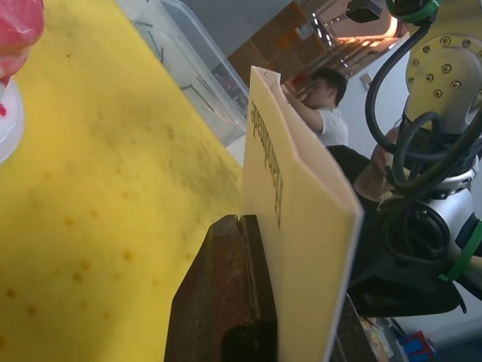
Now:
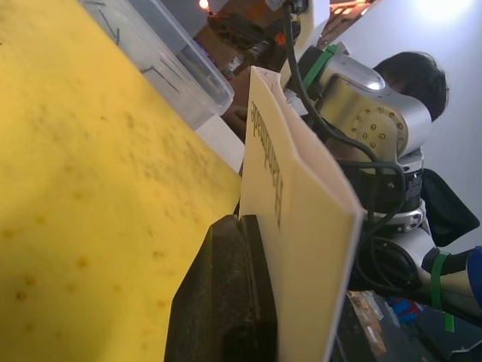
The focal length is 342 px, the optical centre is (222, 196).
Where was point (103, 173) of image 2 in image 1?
[146, 178]
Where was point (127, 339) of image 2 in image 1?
[161, 329]
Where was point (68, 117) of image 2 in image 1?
[120, 124]
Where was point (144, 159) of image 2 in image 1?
[181, 169]
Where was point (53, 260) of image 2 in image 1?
[104, 250]
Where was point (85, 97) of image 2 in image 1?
[133, 108]
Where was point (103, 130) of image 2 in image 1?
[147, 139]
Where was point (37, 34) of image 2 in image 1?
[96, 49]
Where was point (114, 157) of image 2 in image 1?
[156, 164]
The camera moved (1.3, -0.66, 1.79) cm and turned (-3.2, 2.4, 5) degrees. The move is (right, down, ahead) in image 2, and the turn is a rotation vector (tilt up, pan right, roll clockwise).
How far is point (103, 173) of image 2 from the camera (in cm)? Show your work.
In image 1: (146, 178)
Lens distortion: small
Corrected for the turn = (146, 178) rotated by (3.2, -2.4, -5) degrees = (128, 166)
Disparity in x = 128 - 103 = 25 px
Pixels from centre = 128 - 222 = -94 px
Depth = (focal length * move right - pixels from centre * move ahead) / disparity = (342 * 1.3 - (-94) * 1.79) / 25 = (444.6 - (-168.26)) / 25 = 612.86 / 25 = 24.5 cm
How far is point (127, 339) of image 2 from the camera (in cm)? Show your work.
In image 1: (161, 329)
Lens distortion: small
Corrected for the turn = (161, 329) rotated by (3.2, -2.4, -5) degrees = (158, 314)
Disparity in x = 158 - 127 = 31 px
Pixels from centre = 158 - 222 = -64 px
Depth = (focal length * move right - pixels from centre * move ahead) / disparity = (342 * 1.3 - (-64) * 1.79) / 31 = (444.6 - (-114.56)) / 31 = 559.16 / 31 = 18.0 cm
